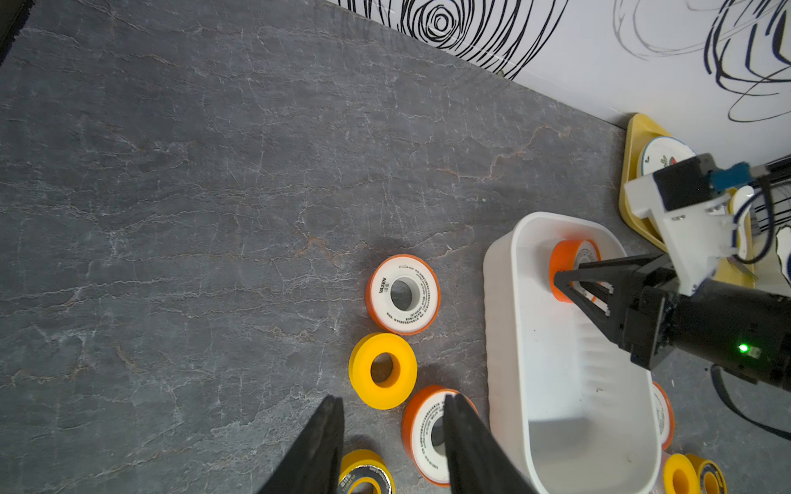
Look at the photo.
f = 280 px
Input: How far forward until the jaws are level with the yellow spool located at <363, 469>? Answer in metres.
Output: 0.063m
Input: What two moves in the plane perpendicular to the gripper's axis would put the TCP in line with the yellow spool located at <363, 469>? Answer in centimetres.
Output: left: 2.4cm, down: 16.2cm
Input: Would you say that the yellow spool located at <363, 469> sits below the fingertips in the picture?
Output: yes
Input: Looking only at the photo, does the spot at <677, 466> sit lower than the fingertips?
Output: yes
